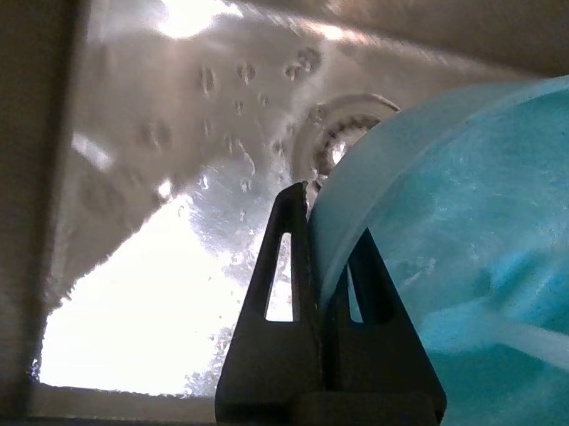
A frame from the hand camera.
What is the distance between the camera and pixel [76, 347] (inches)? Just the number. 13
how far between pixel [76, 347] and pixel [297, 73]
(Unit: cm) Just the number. 29
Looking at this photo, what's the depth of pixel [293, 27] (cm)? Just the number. 33
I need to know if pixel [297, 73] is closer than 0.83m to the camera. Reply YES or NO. YES
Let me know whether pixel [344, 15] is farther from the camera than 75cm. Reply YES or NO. NO
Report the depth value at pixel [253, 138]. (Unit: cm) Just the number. 34
